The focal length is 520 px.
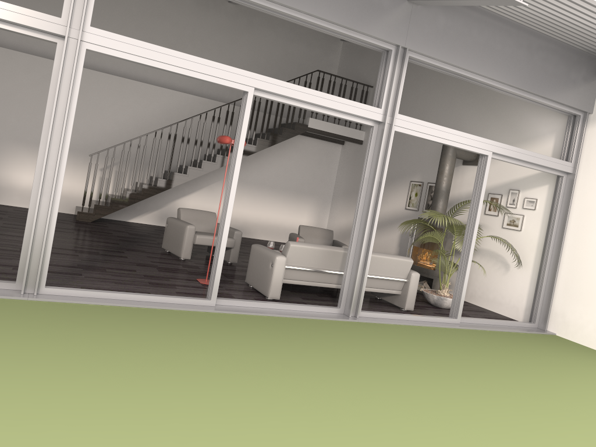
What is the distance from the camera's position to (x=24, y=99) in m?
10.1

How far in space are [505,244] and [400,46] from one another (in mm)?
3728

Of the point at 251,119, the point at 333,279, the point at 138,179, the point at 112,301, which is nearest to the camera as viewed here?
the point at 112,301

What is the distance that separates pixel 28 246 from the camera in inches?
175

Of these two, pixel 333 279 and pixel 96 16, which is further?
pixel 96 16

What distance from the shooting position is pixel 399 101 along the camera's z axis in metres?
5.79

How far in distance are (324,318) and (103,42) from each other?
3429 millimetres

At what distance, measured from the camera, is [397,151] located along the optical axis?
10999mm

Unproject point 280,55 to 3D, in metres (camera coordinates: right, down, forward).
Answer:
(-0.44, -3.84, 13.35)

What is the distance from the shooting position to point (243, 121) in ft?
16.6

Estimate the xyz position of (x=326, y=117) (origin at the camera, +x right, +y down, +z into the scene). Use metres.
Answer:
(0.77, -2.34, 14.08)

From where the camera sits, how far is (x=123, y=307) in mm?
4567

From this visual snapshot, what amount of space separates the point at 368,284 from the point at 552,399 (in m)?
2.72

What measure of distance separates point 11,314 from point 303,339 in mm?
2342

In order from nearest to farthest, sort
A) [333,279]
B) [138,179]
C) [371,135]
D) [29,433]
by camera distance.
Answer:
1. [29,433]
2. [371,135]
3. [333,279]
4. [138,179]

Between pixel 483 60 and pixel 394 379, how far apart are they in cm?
405

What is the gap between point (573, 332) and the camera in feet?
22.4

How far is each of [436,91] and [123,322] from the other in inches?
313

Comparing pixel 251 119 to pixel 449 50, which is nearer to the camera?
pixel 449 50

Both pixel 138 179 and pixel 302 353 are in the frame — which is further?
pixel 138 179

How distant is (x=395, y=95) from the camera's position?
5.77 meters

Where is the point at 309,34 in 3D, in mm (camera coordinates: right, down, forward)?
(316, -4482, 13638)

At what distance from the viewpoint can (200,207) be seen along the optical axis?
11.8 metres
